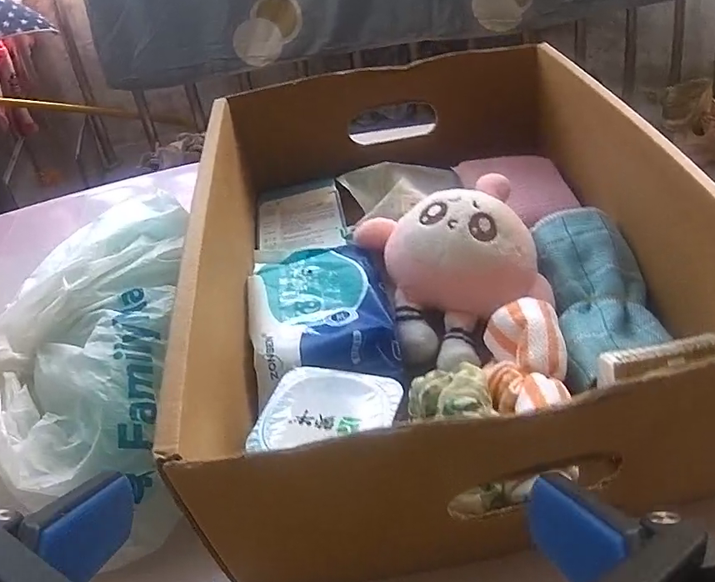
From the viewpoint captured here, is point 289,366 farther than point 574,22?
No

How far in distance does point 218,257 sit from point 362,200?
19.8 centimetres

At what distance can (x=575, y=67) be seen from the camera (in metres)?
0.45

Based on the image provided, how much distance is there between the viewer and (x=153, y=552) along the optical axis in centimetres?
30.3

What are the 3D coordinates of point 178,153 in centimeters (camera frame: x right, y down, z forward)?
(-43.7, -34.3, 147.0)

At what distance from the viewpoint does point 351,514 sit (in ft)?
0.79

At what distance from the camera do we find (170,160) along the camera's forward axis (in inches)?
57.44

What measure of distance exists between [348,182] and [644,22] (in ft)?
4.42

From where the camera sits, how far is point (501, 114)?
0.54m

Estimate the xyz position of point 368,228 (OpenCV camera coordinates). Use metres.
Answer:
(0.008, -0.043, 0.424)

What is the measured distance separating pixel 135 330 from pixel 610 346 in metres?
0.27

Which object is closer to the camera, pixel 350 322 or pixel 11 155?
pixel 350 322

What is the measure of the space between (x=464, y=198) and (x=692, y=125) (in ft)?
4.18

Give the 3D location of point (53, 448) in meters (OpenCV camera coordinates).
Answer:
(-0.164, 0.083, 0.300)

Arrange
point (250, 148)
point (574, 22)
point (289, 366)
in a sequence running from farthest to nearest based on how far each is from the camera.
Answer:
point (574, 22) → point (250, 148) → point (289, 366)

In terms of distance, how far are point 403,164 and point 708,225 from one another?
27.9 centimetres

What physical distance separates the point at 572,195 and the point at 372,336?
213 millimetres

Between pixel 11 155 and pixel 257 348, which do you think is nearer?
pixel 257 348

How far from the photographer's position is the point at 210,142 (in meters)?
0.43

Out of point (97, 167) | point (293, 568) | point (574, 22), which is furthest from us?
point (97, 167)

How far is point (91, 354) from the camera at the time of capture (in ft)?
1.04

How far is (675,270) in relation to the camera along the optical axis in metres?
0.34

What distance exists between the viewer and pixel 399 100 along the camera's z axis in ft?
1.73
